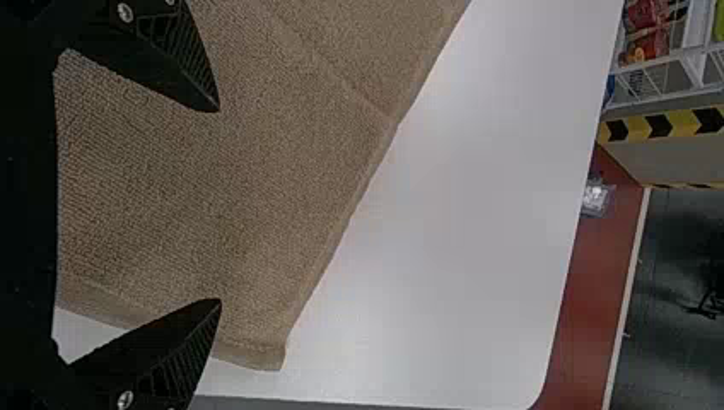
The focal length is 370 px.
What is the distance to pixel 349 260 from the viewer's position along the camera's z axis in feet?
0.875

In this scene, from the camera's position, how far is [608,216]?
230.4 centimetres

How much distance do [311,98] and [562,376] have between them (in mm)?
2355

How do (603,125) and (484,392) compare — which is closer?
(484,392)

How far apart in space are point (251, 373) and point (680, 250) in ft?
12.742

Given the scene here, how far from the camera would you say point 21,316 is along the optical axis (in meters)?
0.084

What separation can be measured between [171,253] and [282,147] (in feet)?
0.291

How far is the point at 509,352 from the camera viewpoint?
379 mm

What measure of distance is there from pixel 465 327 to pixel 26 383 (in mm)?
316

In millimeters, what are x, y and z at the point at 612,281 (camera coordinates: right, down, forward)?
(1571, 498, 2362)

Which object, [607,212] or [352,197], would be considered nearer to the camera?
[352,197]

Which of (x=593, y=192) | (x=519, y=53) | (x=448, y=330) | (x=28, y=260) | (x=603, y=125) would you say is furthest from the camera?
(x=603, y=125)

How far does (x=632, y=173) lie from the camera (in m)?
2.405

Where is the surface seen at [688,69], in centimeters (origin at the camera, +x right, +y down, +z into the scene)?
(144.6, -60.4, 165.5)

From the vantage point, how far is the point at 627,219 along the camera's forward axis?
2456 millimetres

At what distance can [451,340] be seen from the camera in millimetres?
330

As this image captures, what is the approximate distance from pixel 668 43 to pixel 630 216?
1405 mm

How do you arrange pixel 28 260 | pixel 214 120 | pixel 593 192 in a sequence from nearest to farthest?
pixel 28 260 → pixel 214 120 → pixel 593 192

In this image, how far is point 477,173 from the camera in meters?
0.341

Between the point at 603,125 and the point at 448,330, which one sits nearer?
the point at 448,330

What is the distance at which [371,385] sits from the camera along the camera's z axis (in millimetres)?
281

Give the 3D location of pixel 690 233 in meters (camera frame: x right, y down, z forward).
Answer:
(2.786, 0.257, 3.168)

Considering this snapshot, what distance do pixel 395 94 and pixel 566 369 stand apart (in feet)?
7.589
